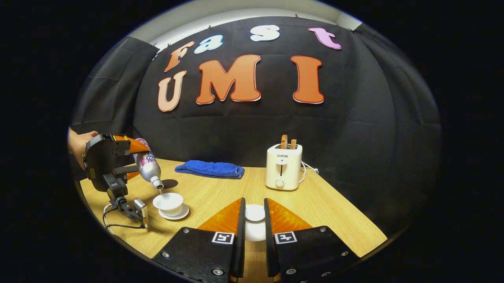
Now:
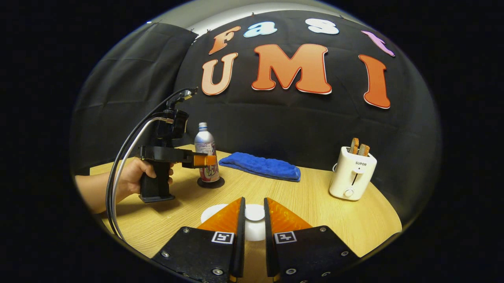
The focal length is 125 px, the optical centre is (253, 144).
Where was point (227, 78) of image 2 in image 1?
[177, 95]
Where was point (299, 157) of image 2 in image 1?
[242, 158]
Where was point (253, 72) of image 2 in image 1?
[197, 88]
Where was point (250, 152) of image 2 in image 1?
[202, 159]
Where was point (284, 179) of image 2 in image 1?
[227, 178]
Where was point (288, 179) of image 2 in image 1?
[230, 177]
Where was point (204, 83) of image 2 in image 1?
[160, 101]
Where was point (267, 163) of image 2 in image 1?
[214, 166]
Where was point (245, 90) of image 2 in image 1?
[191, 104]
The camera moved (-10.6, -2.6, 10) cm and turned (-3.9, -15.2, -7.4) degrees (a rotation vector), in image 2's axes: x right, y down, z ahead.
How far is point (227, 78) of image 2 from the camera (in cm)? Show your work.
In image 1: (177, 95)
Lens distortion: too large to triangulate
Estimated depth: about 62.9 cm
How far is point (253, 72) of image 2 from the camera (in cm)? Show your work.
In image 1: (197, 88)
Lens distortion: too large to triangulate
Estimated depth: about 54.6 cm
